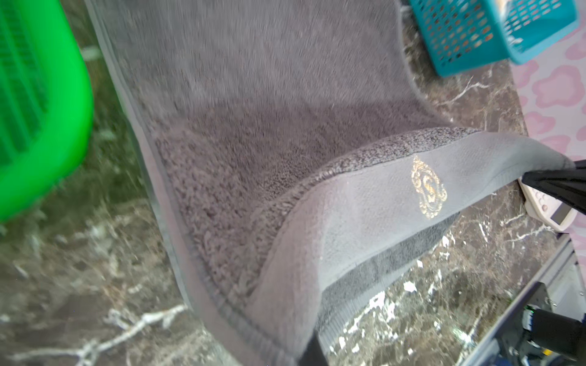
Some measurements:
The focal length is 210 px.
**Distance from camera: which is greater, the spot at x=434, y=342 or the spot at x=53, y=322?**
The spot at x=434, y=342

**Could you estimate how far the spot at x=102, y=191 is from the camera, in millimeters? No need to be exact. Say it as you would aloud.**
One hundred eighty-three millimetres

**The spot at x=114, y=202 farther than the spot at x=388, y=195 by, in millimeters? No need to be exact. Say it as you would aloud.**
Thirty millimetres

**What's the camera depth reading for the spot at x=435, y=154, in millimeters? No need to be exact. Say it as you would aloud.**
One hundred eighty-eight millimetres

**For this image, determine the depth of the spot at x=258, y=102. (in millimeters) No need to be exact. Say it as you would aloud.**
Two hundred six millimetres

